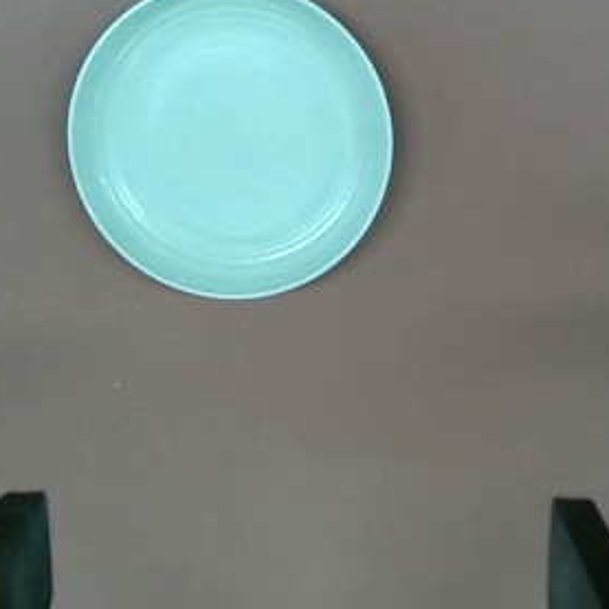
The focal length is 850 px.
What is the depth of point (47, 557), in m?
0.158
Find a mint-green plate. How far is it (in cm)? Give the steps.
Location: (229, 137)
Opposite edges: (69, 138), (392, 138)
Span in the image = 392 − 69 = 323 px
Real span ≈ 19.8 cm
Distance = focal length × real span ÷ span in the image = 850 × 19.8 ÷ 323 = 52.1 cm
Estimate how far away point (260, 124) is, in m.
0.540
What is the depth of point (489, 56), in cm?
53.7
